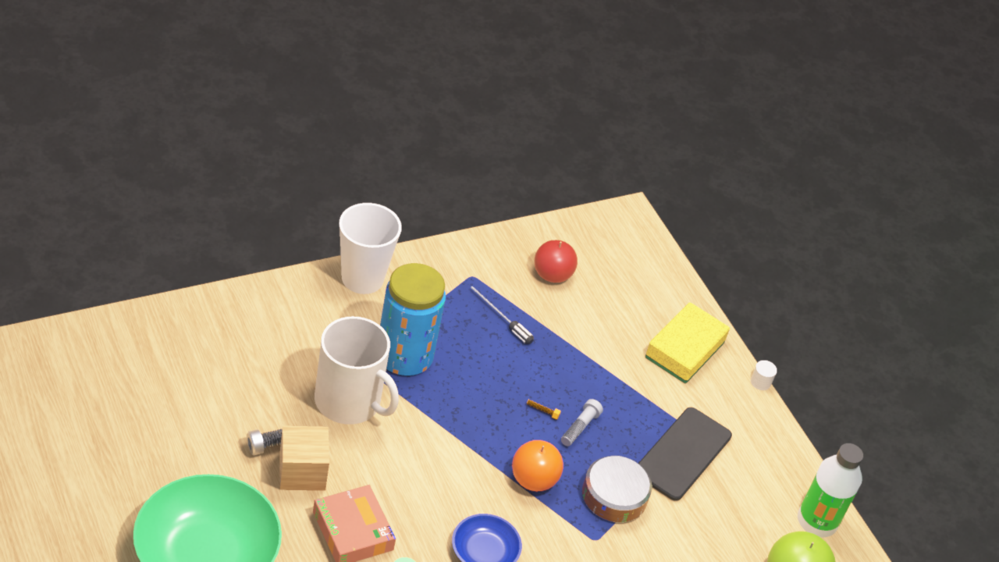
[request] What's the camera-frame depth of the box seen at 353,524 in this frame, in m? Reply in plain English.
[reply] Relative to the camera, the box seen at 353,524 sits at a depth of 2.06m.
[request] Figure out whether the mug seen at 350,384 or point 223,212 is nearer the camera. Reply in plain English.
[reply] Measured from the camera, the closer of point 223,212 and the mug seen at 350,384 is the mug seen at 350,384.
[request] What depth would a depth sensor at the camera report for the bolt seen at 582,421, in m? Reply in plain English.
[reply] The camera's distance to the bolt seen at 582,421 comes out to 2.24m.
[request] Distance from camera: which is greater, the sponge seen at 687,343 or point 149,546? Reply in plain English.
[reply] Comparing the sponge seen at 687,343 with point 149,546, the object at greater depth is the sponge seen at 687,343.
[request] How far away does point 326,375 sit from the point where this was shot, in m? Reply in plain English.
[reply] The depth of point 326,375 is 2.15m.
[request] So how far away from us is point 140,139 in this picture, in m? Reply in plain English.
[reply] The camera is separated from point 140,139 by 3.66m.
